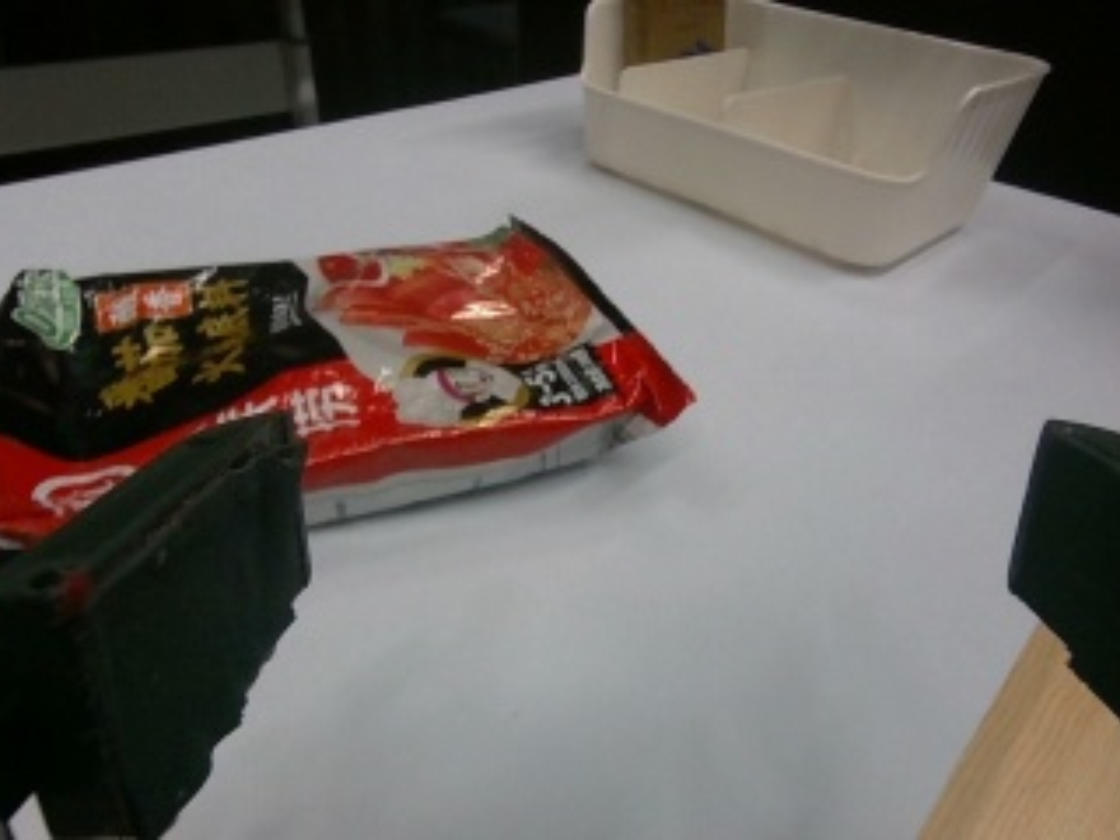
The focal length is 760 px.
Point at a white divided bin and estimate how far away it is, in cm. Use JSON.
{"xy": [827, 131], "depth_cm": 48.2}
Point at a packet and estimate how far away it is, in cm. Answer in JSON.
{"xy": [456, 365], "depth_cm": 23.5}
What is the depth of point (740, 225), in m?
0.430
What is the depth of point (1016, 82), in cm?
36.3
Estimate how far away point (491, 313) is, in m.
0.273
